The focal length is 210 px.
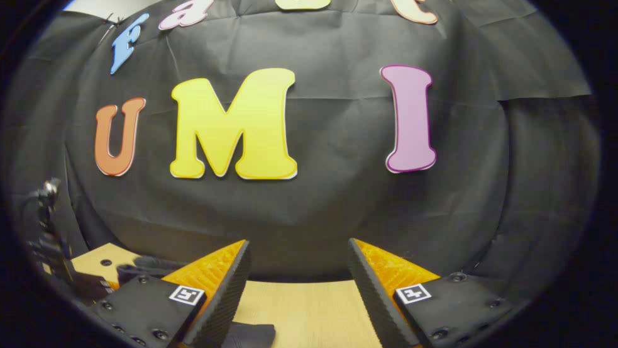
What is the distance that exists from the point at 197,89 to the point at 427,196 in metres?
0.726

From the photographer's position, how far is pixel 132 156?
47.1cm

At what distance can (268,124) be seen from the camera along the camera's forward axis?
1.519 feet

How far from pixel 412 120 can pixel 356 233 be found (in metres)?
0.349

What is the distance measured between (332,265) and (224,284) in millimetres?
529

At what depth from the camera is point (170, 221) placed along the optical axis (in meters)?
0.493

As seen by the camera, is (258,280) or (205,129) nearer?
(205,129)

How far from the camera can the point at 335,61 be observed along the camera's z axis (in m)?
0.457

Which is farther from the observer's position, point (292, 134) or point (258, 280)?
point (258, 280)

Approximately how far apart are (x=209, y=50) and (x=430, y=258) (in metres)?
1.034

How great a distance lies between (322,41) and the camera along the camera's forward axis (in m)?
0.460

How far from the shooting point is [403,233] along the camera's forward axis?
0.505m

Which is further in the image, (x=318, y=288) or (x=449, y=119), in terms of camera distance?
(x=318, y=288)

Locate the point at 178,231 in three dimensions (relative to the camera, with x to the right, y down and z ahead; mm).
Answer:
(-394, 208, 498)

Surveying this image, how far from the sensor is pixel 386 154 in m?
0.441

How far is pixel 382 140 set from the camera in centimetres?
43.7

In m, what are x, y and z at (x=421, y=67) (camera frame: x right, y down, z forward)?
(0.329, -0.335, 0.431)

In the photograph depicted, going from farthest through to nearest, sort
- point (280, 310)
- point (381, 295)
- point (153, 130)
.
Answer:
point (153, 130) > point (280, 310) > point (381, 295)

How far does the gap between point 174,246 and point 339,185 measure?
1.853 feet

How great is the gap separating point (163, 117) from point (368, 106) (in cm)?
58.0

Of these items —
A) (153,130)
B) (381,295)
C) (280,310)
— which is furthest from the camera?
(153,130)

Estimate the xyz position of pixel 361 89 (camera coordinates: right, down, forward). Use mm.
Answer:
(132, -233, 445)

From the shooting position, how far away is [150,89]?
18.17 inches
